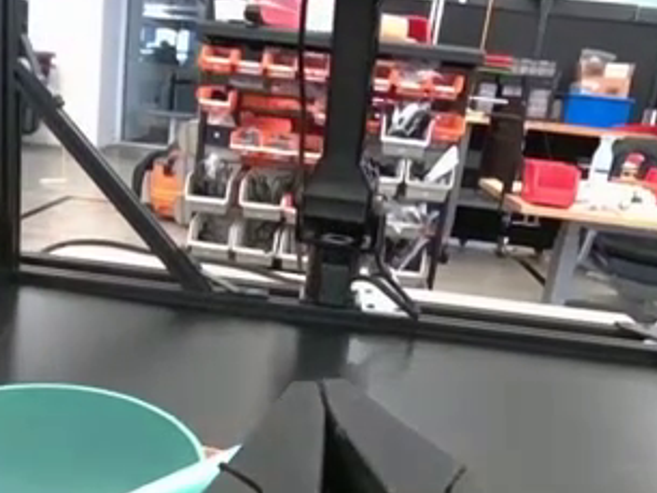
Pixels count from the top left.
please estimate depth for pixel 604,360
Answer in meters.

0.69 m

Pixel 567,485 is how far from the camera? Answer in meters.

0.46 m

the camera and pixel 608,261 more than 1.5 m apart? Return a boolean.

True

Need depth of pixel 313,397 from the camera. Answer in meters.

0.10 m

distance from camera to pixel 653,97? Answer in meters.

3.84 m

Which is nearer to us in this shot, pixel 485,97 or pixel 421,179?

Pixel 421,179

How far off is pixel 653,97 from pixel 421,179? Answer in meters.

2.37 m

